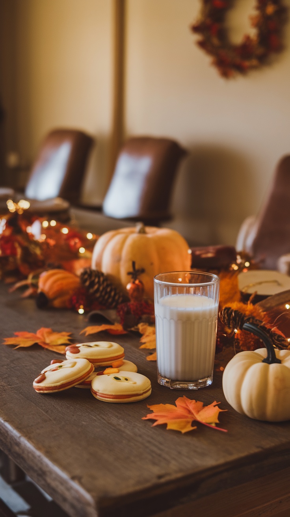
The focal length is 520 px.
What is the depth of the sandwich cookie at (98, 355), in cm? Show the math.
Endpoints: (65, 353), (124, 353)
True span ≈ 8.7 cm
Span in the image = 124 - 65 = 59 px
Distance = focal length · true span / span in the image = 520 · 8.7 / 59 = 76.7 cm
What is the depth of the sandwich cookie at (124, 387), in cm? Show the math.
Endpoints: (90, 388), (151, 388)
True span ≈ 8.0 cm
Span in the image = 151 - 90 = 61 px
Distance = focal length · true span / span in the image = 520 · 8.0 / 61 = 68.2 cm
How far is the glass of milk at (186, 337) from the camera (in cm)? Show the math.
Endpoints: (186, 271), (186, 389)
True span ≈ 16.5 cm
Span in the image = 389 - 271 = 118 px
Distance = focal length · true span / span in the image = 520 · 16.5 / 118 = 72.7 cm
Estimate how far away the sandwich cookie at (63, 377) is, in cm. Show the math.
Endpoints: (33, 382), (94, 367)
True span ≈ 8.5 cm
Span in the image = √((94 - 33)² + (382 - 367)²) = 63 px
Distance = focal length · true span / span in the image = 520 · 8.5 / 63 = 70.2 cm
